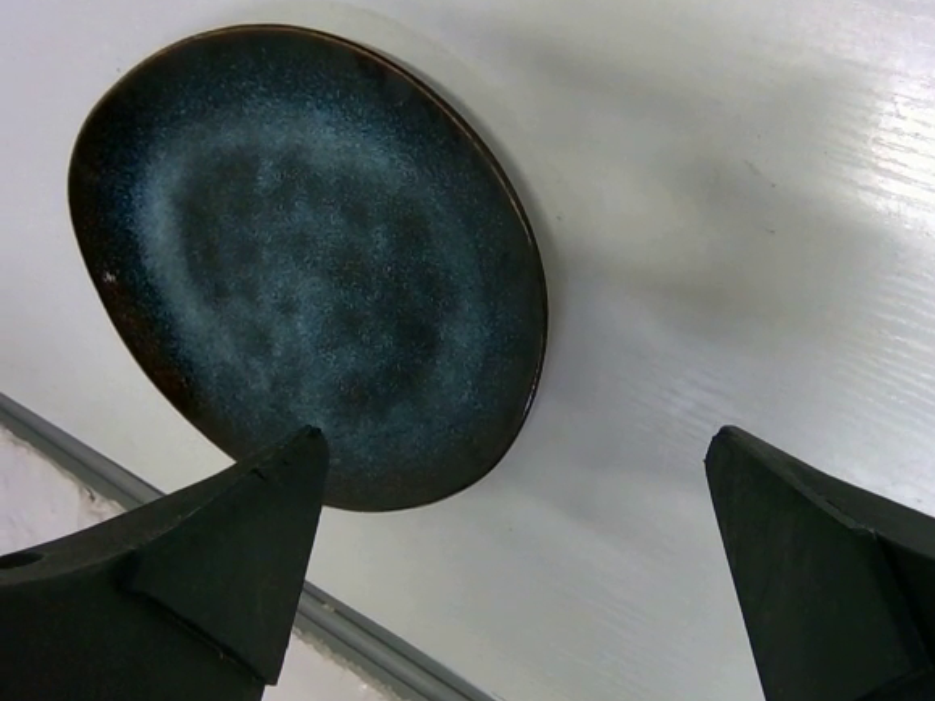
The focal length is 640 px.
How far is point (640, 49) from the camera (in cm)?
17.4
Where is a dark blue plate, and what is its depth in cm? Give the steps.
Pixel: (310, 251)
Endpoints: (129, 74), (505, 449)
Span in the image = √((505 − 129)² + (449 − 74)²) = 531 px
Real span ≈ 18.4 cm
Depth = focal length × real span / span in the image = 640 × 18.4 / 531 = 22.2 cm
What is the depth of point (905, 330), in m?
0.17
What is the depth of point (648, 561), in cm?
21.9
